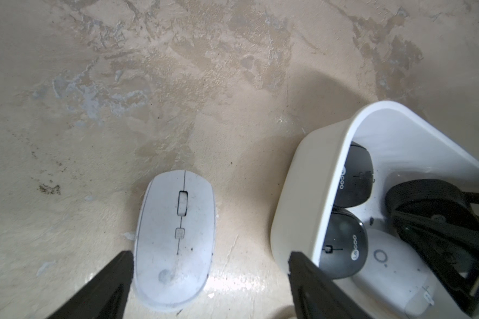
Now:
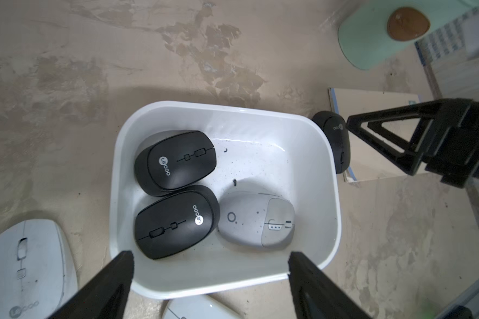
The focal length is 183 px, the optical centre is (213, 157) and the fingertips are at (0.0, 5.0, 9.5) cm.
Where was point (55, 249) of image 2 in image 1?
[210, 219]
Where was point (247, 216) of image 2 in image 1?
[403, 266]
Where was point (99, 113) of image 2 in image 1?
[274, 83]
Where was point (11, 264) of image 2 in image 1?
[169, 217]
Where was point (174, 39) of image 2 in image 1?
[363, 35]
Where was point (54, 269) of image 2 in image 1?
[207, 243]
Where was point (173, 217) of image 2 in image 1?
[330, 239]
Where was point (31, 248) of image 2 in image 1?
[191, 207]
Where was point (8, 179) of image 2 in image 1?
[174, 114]
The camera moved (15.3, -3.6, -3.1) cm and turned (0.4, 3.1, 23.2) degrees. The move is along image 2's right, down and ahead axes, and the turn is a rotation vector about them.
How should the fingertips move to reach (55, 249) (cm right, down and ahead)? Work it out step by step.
In image 1: (210, 219)
Lens distortion: small
Corrected for the turn = (210, 219) rotated by (-0.4, -3.1, -23.2) degrees = (225, 218)
Parallax in x = 225 − 55 = 170 px
Pixels from centre = 225 − 213 = 12 px
Depth = (focal length × move right − pixels from centre × move ahead) ÷ parallax = (183 × 15.3 − 12 × (-3.1)) ÷ 170 = (2799.9 − (-37.2)) ÷ 170 = 2837.1 ÷ 170 = 16.7 cm
Right of the camera ≈ -14.5 cm
Down from the camera ≈ 7.9 cm
Offset = (right, down, depth) − fingertips = (-14.5, 7.9, 16.7) − (0.0, 5.0, 9.5) = (-14.5, 2.9, 7.2) cm
If I closed now, would that point be between the fingertips? no
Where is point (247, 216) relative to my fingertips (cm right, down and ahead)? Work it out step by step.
In image 1: (403, 266)
Lens distortion: small
Corrected for the turn = (403, 266) rotated by (-0.4, -3.1, -23.2) degrees = (410, 184)
Parallax in x = 410 − 247 = 163 px
Pixels from centre = 410 − 213 = 197 px
Depth = (focal length × move right − pixels from centre × move ahead) ÷ parallax = (183 × 15.3 − 197 × (-3.1)) ÷ 163 = (2799.9 − (-610.7)) ÷ 163 = 3410.6 ÷ 163 = 20.9 cm
Right of the camera ≈ 3.9 cm
Down from the camera ≈ 6.4 cm
Offset = (right, down, depth) − fingertips = (3.9, 6.4, 20.9) − (0.0, 5.0, 9.5) = (3.9, 1.4, 11.4) cm
If I closed now, would that point be between the fingertips? no
